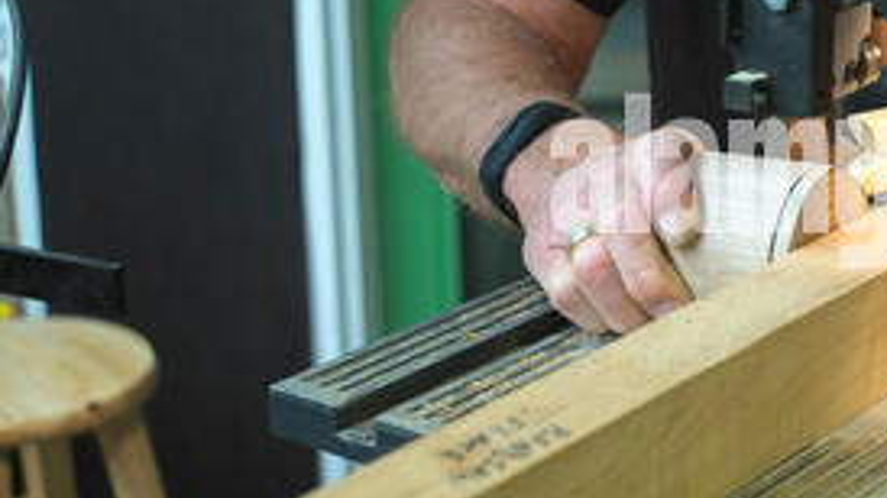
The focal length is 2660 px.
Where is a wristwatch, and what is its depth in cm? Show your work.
Location: (516, 147)
Edge pixels: (487, 195), (551, 101)
Size in the image = √((551 - 487)² + (195 - 101)²) = 114 px
True size ≈ 6.6 cm
Distance from the camera = focal length × true size / size in the image = 2660 × 6.6 / 114 = 154.0 cm
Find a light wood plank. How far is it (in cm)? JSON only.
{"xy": [671, 422], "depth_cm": 116.2}
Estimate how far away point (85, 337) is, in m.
2.396
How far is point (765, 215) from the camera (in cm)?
133.0
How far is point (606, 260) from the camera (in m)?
1.347
